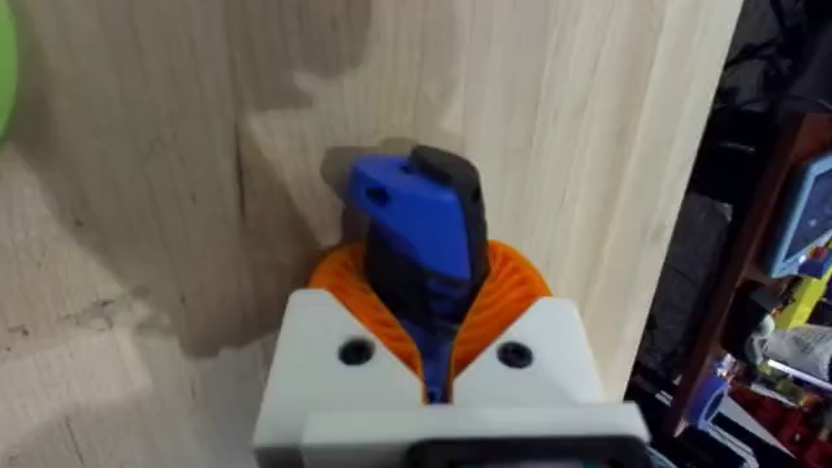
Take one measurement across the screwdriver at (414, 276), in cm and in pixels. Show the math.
Physical size ≈ 4.2 cm
Edge pixels: (371, 285), (486, 263)
Apparent size = √((486 − 371)² + (285 − 263)²) = 117 px
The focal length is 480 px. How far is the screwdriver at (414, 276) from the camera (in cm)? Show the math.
Depth = focal length × physical size ÷ apparent size = 480 × 4.2 ÷ 117 = 17.2 cm
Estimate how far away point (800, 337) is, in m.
1.153
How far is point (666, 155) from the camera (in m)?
0.316
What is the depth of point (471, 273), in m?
0.164
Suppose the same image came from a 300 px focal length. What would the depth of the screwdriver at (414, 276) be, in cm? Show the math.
Depth = focal length × physical size ÷ apparent size = 300 × 4.2 ÷ 117 = 10.8 cm
